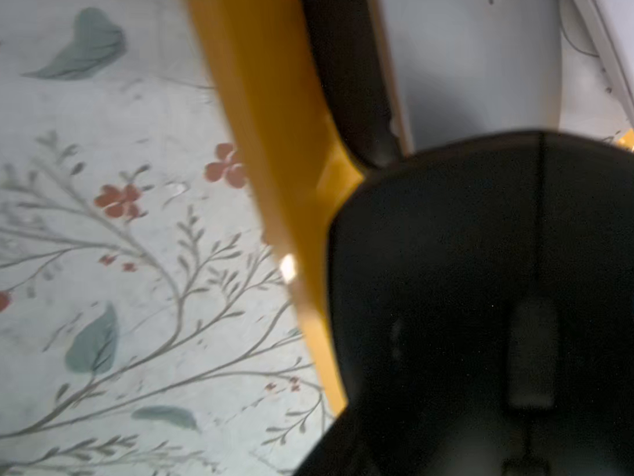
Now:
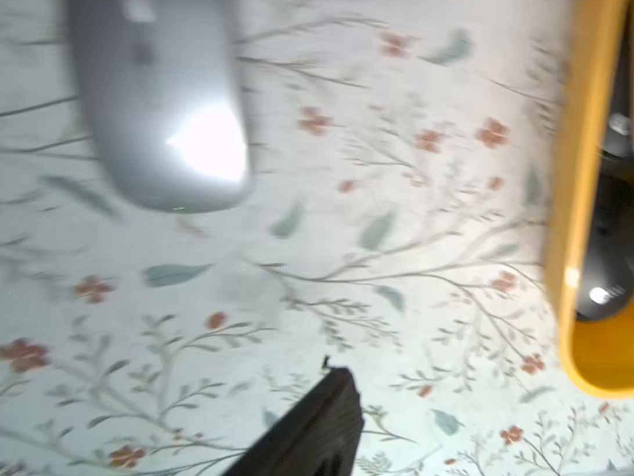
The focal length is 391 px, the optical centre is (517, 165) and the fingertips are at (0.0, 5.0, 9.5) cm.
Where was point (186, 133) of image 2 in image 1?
out of view
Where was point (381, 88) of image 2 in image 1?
out of view
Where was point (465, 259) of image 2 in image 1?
[267, 341]
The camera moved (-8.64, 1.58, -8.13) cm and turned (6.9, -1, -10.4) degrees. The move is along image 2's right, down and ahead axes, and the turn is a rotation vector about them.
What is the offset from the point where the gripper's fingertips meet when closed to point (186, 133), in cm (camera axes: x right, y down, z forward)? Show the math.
Match in image 1: out of view, so can't triangulate
Estimated depth ≈ 16.6 cm
Right of the camera = (x - centre x) * depth / focal length = (186 - 517) * 16.6 / 391 = -14.1 cm
Down from the camera = (y - centre y) * depth / focal length = (133 - 165) * 16.6 / 391 = -1.4 cm
Offset = (right, down, depth) - fingertips = (-14.1, -1.4, 16.6) - (0.0, 5.0, 9.5) = (-14.1, -6.4, 7.1) cm
Would closing now pinch that exact spot? no
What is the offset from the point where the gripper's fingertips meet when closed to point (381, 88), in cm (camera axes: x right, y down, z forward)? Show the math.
Match in image 1: out of view, so can't triangulate
Estimated depth ≈ 20.1 cm
Right of the camera ≈ -7.0 cm
Down from the camera ≈ -3.7 cm
Offset = (right, down, depth) - fingertips = (-7.0, -3.7, 20.1) - (0.0, 5.0, 9.5) = (-7.0, -8.7, 10.6) cm
Would closing now pinch that exact spot? no
